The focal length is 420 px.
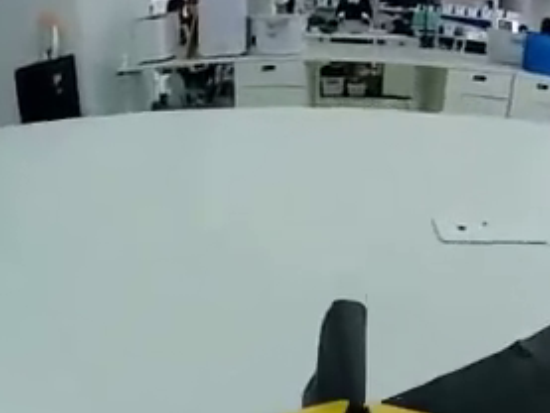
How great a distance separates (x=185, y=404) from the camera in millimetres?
260

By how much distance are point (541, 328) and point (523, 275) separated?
83 mm

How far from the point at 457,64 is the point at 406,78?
2221mm

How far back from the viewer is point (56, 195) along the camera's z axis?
61.3cm

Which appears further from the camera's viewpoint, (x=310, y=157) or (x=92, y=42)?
(x=92, y=42)

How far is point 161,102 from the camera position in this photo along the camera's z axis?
101.10 inches

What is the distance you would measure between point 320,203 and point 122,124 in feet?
2.293

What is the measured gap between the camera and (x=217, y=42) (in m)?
2.040

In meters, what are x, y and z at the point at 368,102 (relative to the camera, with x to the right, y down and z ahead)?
(0.914, -1.060, 4.082)

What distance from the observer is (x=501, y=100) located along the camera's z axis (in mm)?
2009

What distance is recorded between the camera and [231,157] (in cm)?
70.0

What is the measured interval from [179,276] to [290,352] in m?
0.150

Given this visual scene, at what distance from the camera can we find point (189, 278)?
0.395 meters

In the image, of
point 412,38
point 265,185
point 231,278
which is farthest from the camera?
point 412,38

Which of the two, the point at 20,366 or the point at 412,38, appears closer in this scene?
the point at 20,366

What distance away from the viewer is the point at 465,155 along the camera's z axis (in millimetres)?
668

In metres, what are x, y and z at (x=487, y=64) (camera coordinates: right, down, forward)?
(1.220, -0.869, 2.164)

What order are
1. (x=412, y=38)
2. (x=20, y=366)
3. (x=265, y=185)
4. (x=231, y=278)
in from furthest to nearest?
(x=412, y=38) > (x=265, y=185) > (x=231, y=278) > (x=20, y=366)

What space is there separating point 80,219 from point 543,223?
60.3 centimetres

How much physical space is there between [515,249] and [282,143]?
465mm

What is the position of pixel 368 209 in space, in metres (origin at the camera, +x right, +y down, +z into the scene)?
(0.113, 0.003, 0.504)

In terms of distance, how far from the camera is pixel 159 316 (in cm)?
34.6

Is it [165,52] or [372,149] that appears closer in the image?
[372,149]
